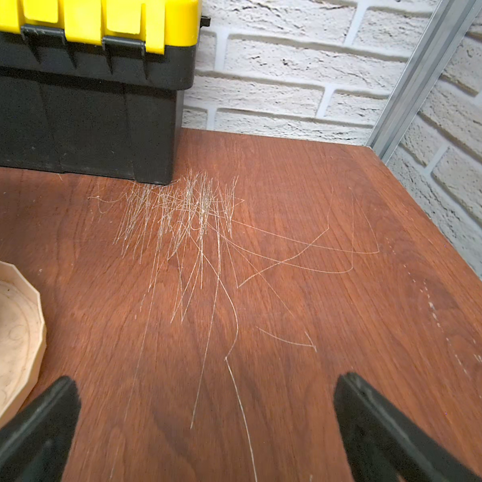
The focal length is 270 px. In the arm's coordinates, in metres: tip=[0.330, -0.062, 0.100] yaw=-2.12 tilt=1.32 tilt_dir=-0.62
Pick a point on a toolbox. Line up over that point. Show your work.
Toolbox: pixel (24, 103)
Going straight down, the gripper lands at: (168, 457)
Error right in the image ~ -0.178 m
Error up in the image ~ 0.238 m
Image right, in the arm's axes = (cos(yaw), sin(yaw)) = (cos(-2.12), sin(-2.12)) = (-0.522, -0.853)
Image up, in the arm's axes = (-sin(yaw), cos(yaw)) = (0.853, -0.522)
Move = error right * image right + error up * image up = -0.178 * (-0.522, -0.853) + 0.238 * (0.853, -0.522) = (0.296, 0.028) m
Target = tip + move = (0.330, -0.062) + (0.296, 0.028) = (0.626, -0.034) m
Distance to move = sqrt(0.296**2 + 0.028**2) = 0.297 m
Already lined up (within 0.02 m)? 0.297 >= 0.02, so no
